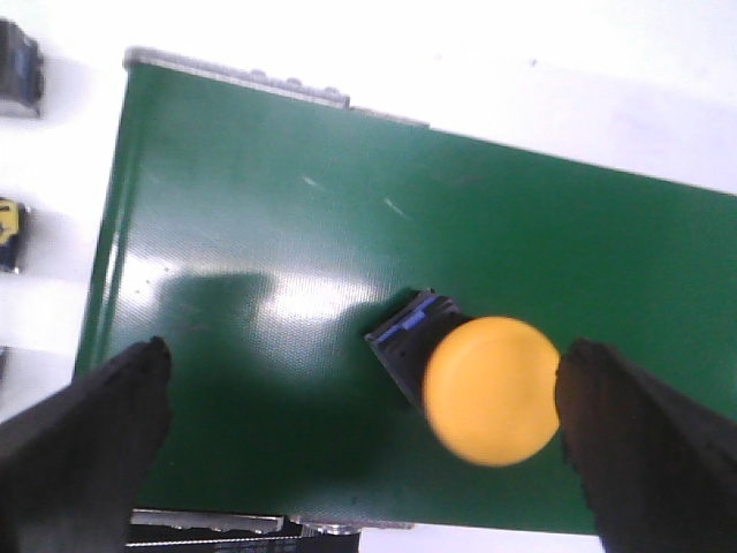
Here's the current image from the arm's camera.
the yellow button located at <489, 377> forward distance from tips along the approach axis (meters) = 0.039
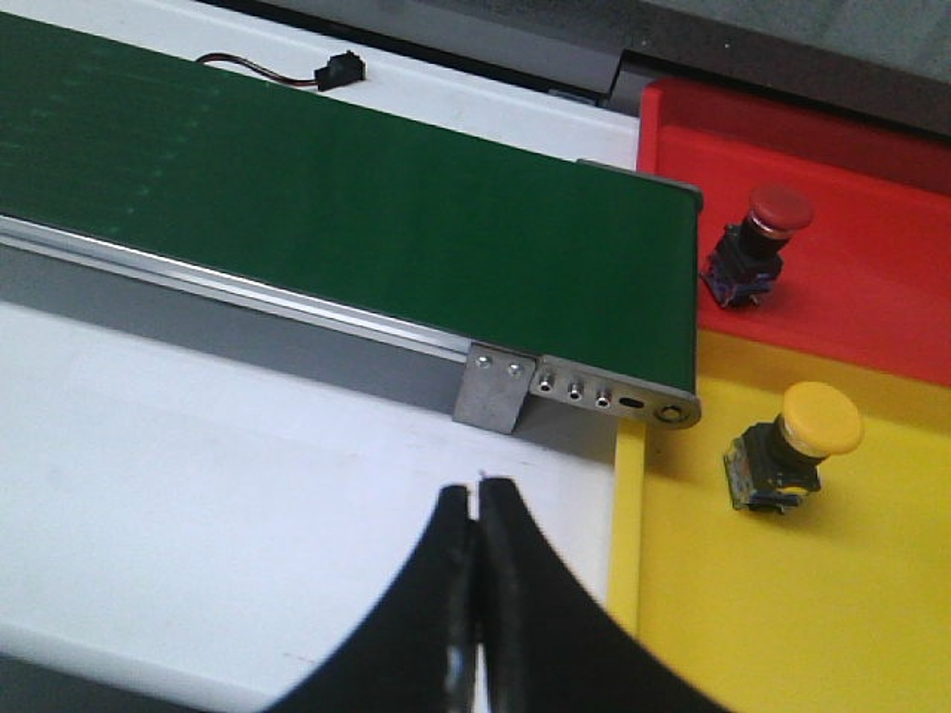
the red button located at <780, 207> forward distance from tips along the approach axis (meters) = 0.322
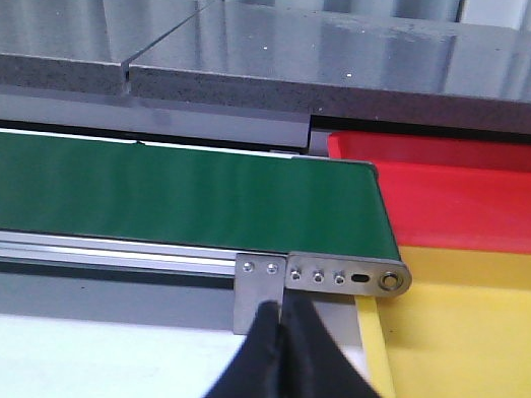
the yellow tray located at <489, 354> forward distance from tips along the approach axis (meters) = 0.187
